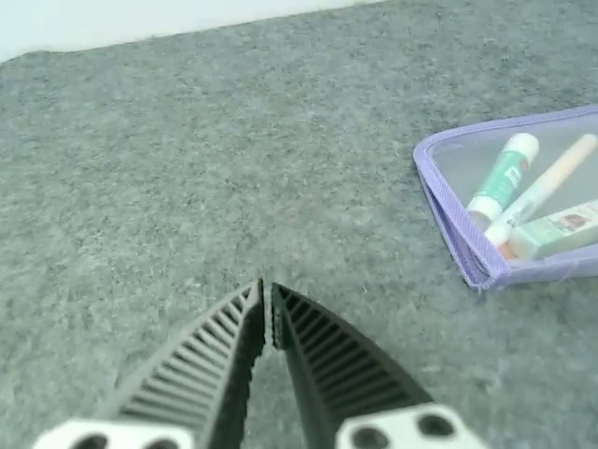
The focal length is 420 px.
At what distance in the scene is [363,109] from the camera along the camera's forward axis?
334 mm

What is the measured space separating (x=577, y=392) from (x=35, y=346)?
26.7 centimetres

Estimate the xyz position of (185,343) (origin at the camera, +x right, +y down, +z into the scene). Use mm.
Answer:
(-27, 28, 101)

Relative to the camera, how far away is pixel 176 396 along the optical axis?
0.275 ft

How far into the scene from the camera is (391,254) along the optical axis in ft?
0.811

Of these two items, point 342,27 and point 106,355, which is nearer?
point 106,355

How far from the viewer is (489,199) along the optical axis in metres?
0.244

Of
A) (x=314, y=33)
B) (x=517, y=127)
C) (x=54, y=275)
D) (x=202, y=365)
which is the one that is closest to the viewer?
(x=202, y=365)

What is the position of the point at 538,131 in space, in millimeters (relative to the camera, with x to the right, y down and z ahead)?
(169, -66, 297)

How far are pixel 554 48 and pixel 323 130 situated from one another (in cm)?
23.8

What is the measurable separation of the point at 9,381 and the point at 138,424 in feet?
0.581

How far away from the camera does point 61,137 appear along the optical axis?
32.4 centimetres

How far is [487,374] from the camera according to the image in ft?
0.666

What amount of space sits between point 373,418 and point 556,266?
17.4cm

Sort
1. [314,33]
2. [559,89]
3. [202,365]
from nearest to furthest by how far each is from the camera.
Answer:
1. [202,365]
2. [559,89]
3. [314,33]

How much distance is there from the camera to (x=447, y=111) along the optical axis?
329mm

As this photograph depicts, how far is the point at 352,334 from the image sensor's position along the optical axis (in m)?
0.105

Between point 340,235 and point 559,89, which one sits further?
point 559,89

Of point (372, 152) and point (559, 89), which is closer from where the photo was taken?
point (372, 152)

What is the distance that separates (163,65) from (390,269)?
28.1 cm

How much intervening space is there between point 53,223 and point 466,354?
0.255 m

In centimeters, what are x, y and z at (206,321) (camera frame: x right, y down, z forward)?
(-2.4, 2.5, 10.9)

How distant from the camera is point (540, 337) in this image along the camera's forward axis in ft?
0.701
